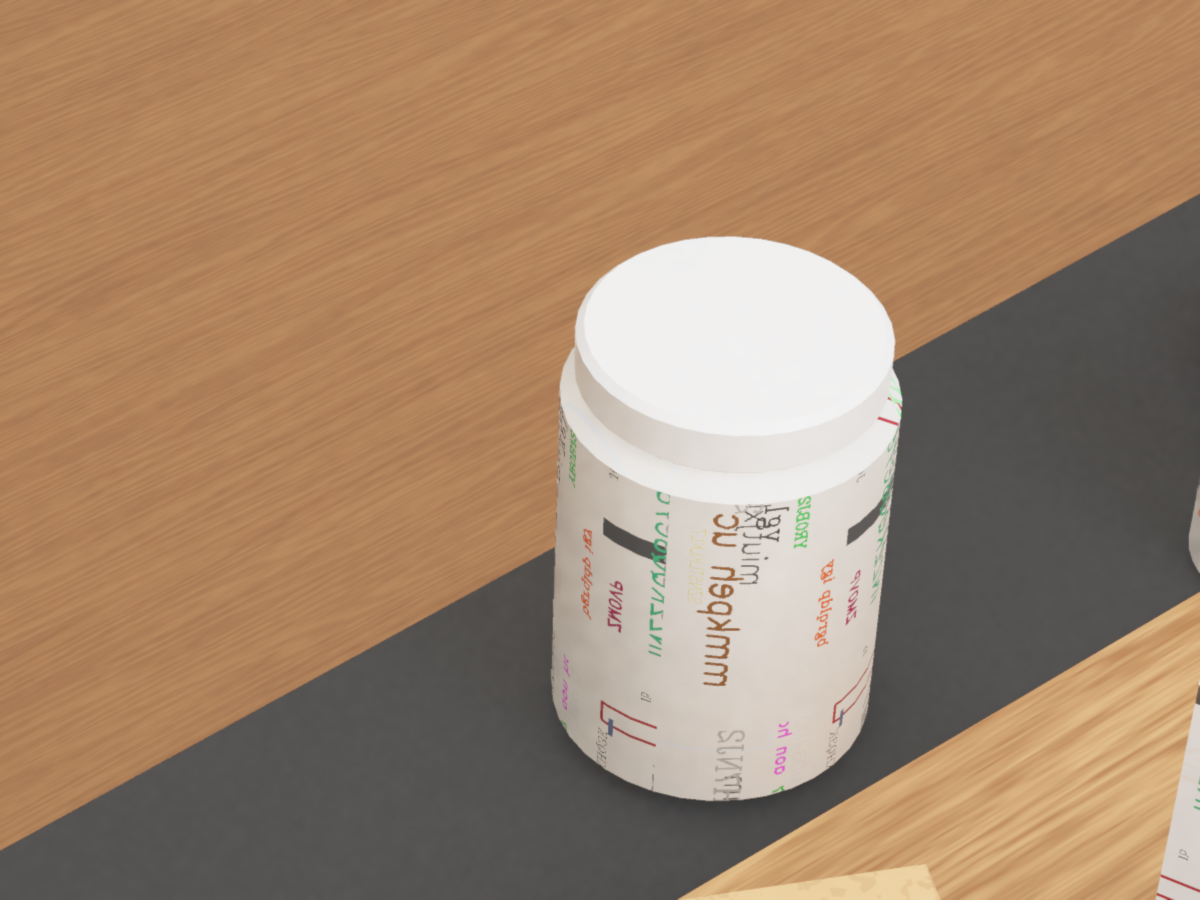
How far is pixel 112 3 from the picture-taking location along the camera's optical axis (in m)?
2.240

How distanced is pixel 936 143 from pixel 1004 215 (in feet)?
0.278

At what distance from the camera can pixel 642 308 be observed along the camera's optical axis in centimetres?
80.3

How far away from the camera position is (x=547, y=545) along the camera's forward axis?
1838mm

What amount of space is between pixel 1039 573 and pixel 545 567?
13.5 cm

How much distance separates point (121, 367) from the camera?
194.5 centimetres

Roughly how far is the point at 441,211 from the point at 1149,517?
46.10 inches

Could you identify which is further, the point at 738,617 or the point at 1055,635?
the point at 1055,635

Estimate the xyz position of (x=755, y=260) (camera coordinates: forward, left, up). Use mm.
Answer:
(819, -38, 46)

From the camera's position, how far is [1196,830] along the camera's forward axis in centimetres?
71.6

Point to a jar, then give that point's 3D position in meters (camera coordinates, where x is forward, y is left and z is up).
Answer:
(722, 516), at (0.782, -0.029, -0.015)

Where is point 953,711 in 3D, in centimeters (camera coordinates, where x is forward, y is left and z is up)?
(87.8, -9.2, -6.8)

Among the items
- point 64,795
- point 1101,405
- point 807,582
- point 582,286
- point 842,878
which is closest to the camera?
point 842,878

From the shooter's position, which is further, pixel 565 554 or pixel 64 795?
pixel 64 795

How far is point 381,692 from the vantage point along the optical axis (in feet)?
2.879

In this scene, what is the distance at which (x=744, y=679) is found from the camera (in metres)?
0.816

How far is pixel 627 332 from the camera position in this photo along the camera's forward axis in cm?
79.5

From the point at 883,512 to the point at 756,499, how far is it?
47 mm
